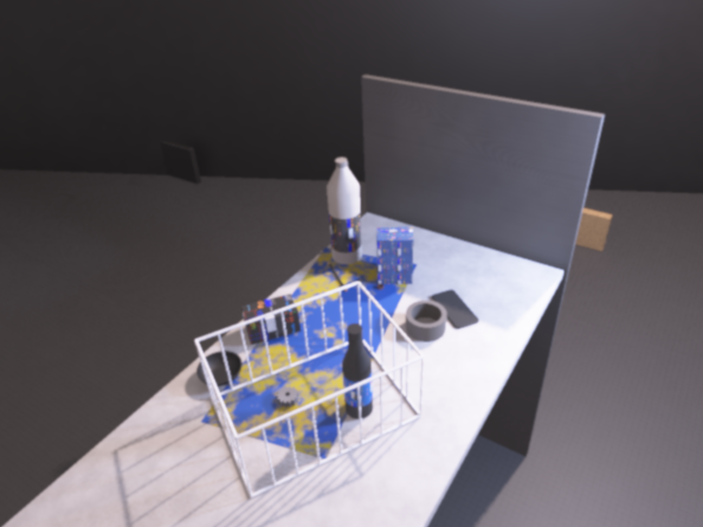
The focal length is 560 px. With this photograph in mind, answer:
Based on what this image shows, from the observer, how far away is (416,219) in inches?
69.62

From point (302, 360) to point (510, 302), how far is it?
0.56 meters

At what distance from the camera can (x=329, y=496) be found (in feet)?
3.42

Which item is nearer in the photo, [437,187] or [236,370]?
[236,370]

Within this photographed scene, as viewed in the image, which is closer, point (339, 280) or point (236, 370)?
point (236, 370)

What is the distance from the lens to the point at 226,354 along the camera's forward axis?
4.325 ft

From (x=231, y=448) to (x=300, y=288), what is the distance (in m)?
0.52

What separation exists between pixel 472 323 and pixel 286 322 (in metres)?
0.46

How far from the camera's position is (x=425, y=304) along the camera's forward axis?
1398 mm

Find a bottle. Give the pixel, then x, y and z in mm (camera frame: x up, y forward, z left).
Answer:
(344, 214), at (132, 1524, 18)

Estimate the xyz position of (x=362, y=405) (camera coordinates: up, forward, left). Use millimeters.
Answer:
(-293, 1154, -23)

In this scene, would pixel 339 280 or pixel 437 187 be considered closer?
pixel 339 280

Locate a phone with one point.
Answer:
[456,309]

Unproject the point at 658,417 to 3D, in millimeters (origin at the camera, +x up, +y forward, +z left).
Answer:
(-606, 2181, -1209)

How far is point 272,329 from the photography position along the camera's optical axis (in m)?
1.37

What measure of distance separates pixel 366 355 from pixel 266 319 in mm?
339

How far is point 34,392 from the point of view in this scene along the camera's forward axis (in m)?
2.44

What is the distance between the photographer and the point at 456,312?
1423 millimetres

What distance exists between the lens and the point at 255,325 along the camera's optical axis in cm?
134.0
